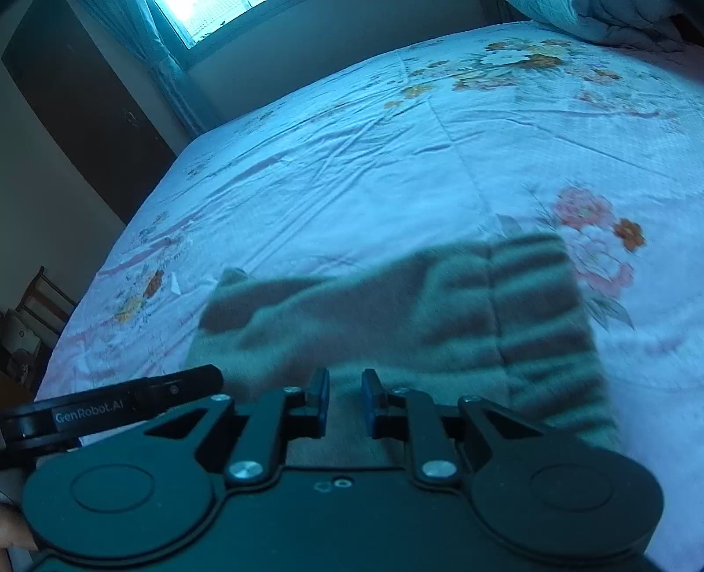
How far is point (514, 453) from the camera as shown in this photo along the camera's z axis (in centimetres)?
5.7

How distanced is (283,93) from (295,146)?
1.22m

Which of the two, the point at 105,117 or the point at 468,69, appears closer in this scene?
the point at 468,69

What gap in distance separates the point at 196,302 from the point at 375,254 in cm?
24.0

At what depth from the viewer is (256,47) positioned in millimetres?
1260

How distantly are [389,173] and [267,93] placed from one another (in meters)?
1.50

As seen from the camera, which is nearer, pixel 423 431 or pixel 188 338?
pixel 423 431

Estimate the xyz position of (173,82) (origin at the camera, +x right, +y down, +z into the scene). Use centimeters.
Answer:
(-90.0, -113.0, 126.1)

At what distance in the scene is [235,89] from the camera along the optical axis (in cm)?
143.5

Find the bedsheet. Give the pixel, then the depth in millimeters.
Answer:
(352, 154), 445 millimeters

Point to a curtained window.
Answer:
(211, 17)

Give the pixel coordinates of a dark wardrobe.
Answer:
(88, 110)

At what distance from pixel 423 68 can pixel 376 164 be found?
0.46 m

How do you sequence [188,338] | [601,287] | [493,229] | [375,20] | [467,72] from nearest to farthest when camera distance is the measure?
[601,287]
[493,229]
[188,338]
[467,72]
[375,20]

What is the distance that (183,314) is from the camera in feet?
1.26

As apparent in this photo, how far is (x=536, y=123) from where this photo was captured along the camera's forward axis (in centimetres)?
31.2

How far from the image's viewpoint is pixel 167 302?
43.2 cm

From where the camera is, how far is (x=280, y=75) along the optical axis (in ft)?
4.50

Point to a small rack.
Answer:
(31,317)

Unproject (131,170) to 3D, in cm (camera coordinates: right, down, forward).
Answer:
(-148.7, -88.8, 180.4)

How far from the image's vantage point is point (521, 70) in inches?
16.85
